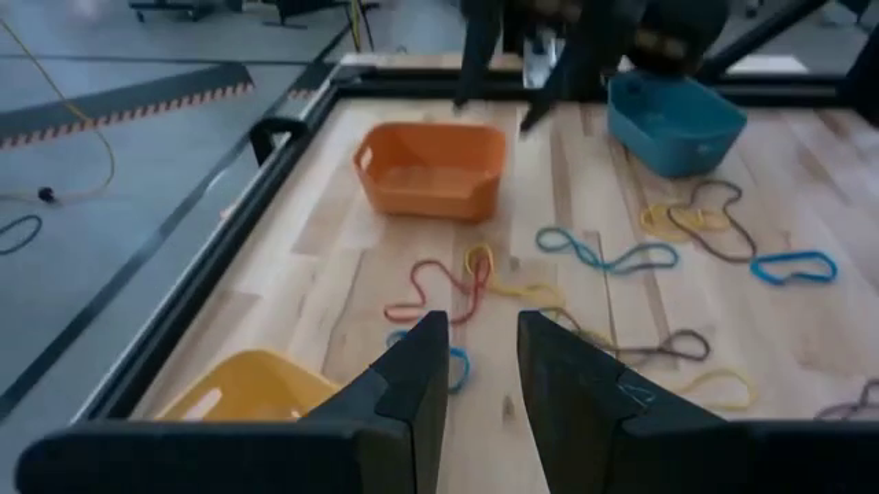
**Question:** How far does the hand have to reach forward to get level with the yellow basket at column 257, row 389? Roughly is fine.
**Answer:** 158 mm

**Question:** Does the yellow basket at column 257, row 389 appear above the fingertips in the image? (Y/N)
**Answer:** N

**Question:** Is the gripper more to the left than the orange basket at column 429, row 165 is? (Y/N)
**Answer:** N

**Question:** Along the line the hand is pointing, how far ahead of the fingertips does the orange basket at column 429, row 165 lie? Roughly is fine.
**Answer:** 435 mm

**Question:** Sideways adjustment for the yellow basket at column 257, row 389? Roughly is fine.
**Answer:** left by 139 mm

